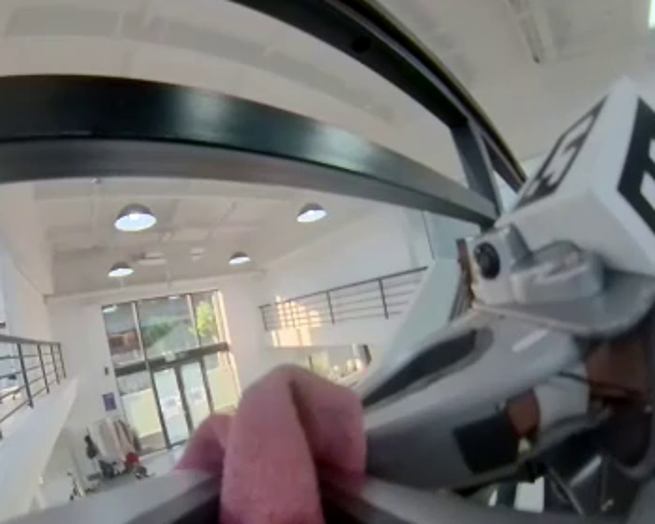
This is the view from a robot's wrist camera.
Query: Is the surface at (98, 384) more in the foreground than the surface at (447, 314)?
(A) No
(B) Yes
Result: (A)
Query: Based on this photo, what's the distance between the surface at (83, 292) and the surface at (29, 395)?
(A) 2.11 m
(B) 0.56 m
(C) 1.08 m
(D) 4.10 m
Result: (D)
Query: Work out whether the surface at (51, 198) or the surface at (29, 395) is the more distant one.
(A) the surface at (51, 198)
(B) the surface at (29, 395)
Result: (A)
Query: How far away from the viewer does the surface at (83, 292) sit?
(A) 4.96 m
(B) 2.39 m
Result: (A)
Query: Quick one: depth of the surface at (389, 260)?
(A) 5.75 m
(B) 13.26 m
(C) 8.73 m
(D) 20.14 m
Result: (A)
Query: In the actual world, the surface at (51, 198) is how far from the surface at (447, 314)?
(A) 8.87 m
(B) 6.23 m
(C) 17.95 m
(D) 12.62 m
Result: (B)
